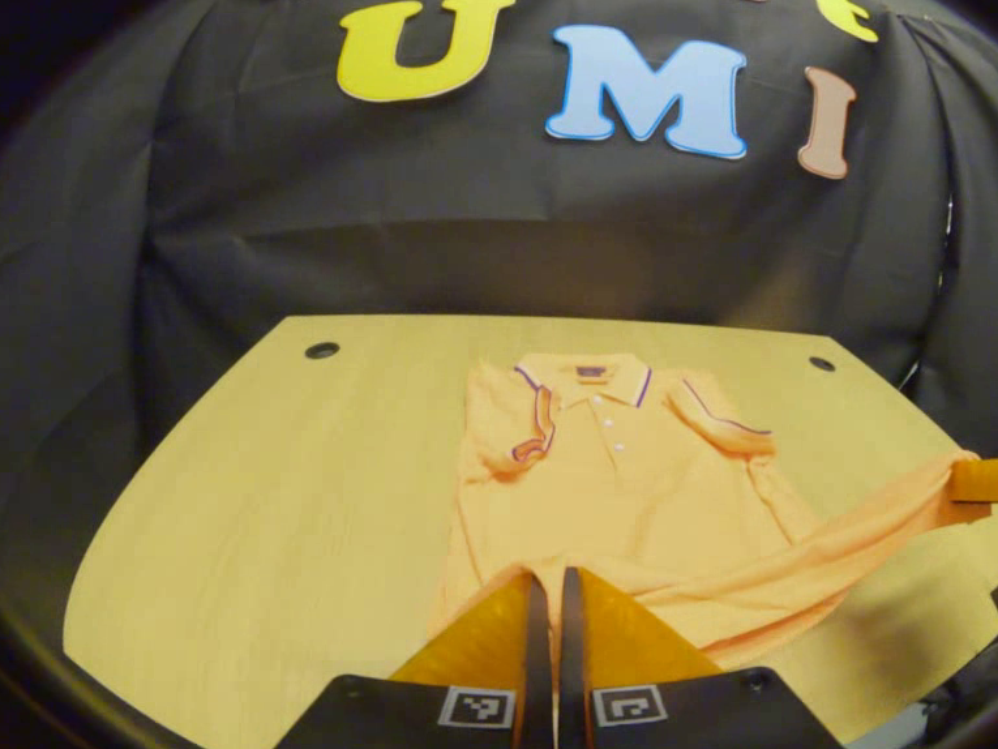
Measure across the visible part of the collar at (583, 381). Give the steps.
True span ≈ 16.6 cm
Edges: (530, 381), (650, 381)
Span in the image = 650 - 530 = 120 px
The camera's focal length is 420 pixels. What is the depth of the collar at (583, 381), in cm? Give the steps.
Depth = focal length × true span / span in the image = 420 × 16.6 / 120 = 58.1 cm
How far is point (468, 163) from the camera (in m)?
0.639
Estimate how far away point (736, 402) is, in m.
0.552
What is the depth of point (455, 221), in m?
0.688
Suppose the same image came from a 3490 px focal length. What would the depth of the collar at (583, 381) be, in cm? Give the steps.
Depth = focal length × true span / span in the image = 3490 × 16.6 / 120 = 482.8 cm
